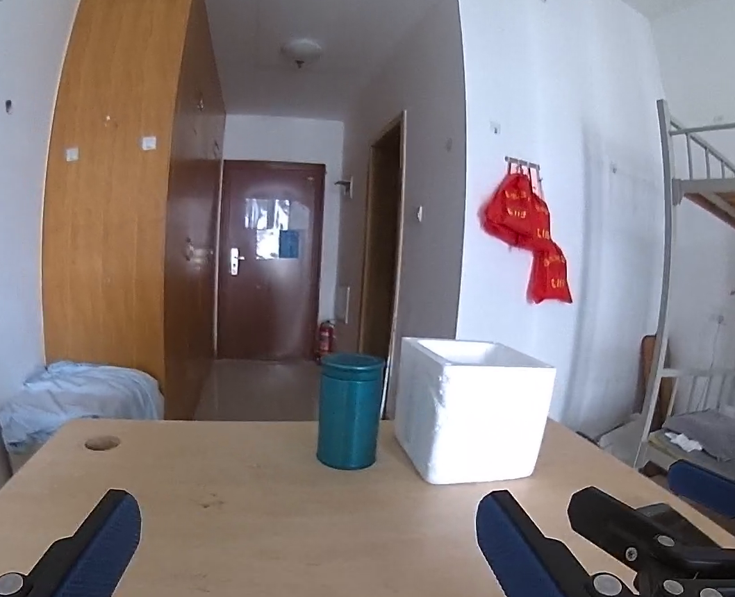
### Length of the straight line joining the wooden worktop at pixel <291, 584> and the spot at <244, 551>?
0.06 meters

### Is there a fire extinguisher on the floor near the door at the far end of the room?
Yes, a red fire extinguisher stands on the floor beside the door.

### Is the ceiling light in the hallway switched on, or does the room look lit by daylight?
The ceiling light appears to be off, and the room looks lit by daylight.

### How far off is the wooden worktop at pixel <291, 584> from whoever took this picture?
0.30 meters

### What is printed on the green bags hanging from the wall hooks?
The bags hanging from the wall hooks are red, not green, and they have yellow lettering on them.

